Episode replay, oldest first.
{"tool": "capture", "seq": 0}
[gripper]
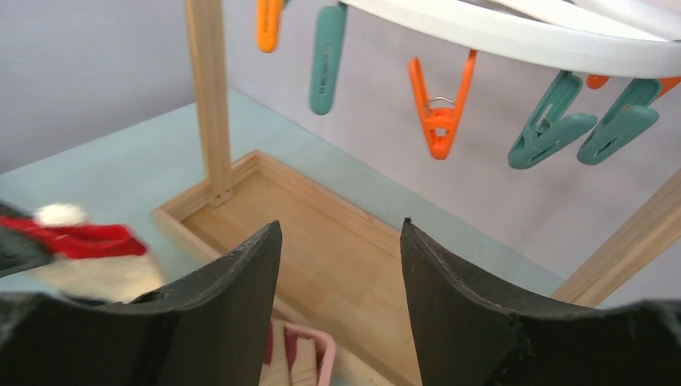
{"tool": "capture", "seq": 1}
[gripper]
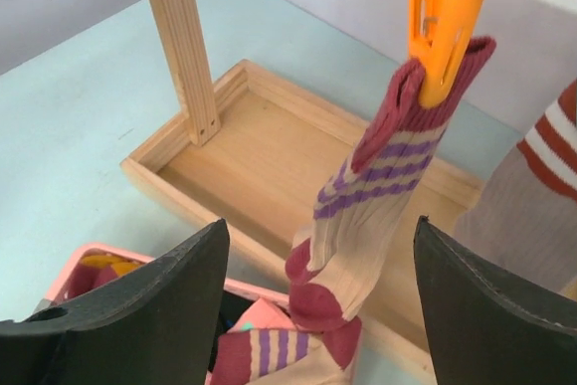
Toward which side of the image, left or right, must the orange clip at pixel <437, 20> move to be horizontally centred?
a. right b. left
b
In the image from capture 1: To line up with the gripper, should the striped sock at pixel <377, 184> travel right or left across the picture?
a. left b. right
a
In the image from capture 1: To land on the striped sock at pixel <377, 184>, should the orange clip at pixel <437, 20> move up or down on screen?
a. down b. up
a
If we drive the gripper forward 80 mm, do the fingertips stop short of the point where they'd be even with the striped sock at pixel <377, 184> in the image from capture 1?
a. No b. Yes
a
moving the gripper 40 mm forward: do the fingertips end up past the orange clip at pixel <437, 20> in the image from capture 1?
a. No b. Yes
a
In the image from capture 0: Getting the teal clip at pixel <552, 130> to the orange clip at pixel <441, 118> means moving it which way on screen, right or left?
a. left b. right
a
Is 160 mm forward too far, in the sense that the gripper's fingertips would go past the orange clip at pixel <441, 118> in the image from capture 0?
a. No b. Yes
b
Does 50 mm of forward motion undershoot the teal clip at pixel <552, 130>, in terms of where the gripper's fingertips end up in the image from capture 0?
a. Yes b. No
a
